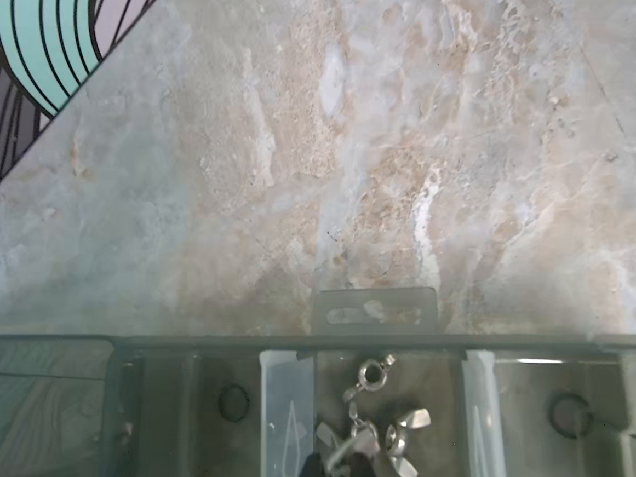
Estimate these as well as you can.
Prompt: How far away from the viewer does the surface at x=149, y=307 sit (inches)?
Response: about 7.7 in

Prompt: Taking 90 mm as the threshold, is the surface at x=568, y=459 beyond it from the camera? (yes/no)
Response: yes

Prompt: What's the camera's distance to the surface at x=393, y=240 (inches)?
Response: about 6.6 in

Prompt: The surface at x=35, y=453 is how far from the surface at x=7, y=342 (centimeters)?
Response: about 5.8 cm

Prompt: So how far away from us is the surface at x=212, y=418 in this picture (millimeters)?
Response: about 172 mm

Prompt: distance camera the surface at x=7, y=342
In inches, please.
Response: about 8.3 in

